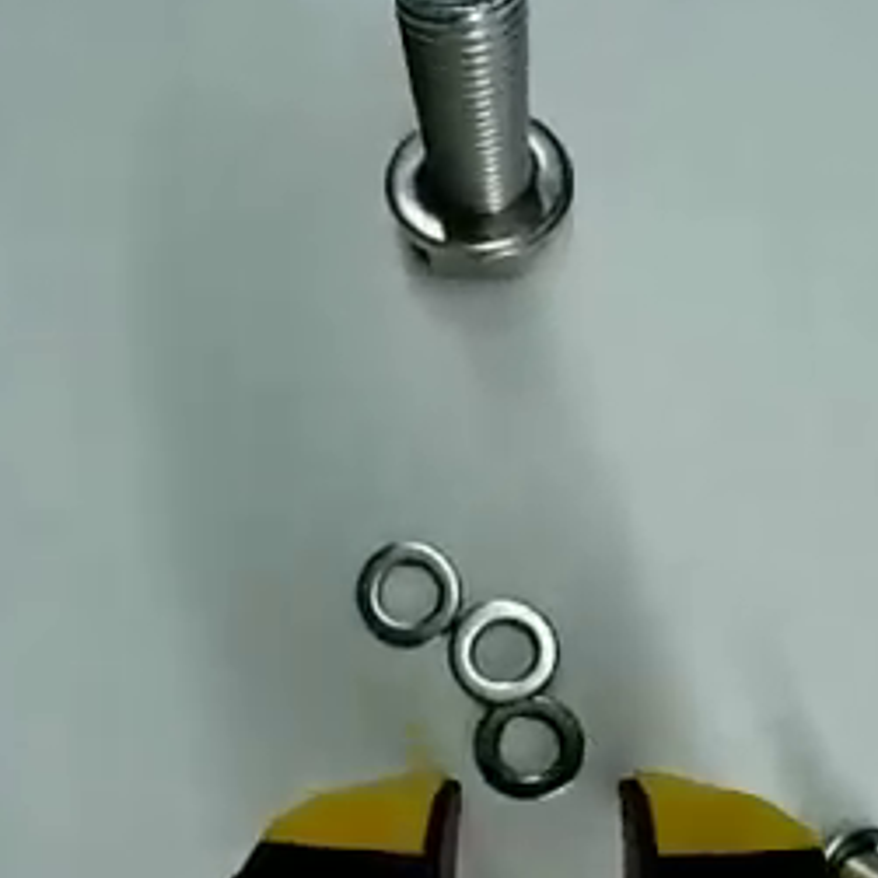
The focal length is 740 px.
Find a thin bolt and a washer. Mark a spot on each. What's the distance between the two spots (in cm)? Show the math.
Thin bolt: at (466, 22), depth ≈ 9.1 cm
Washer: at (505, 613), depth ≈ 13.0 cm
Difference in the image plane ≈ 8.9 cm
Depth difference = 13.0 - 9.1 = 3.9 cm
Total distance = √(difference in the image plane² + depth difference²) = √(8.9² + 3.9²) = 9.7 cm
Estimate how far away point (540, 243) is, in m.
0.137
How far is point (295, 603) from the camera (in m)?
0.133
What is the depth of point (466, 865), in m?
0.119
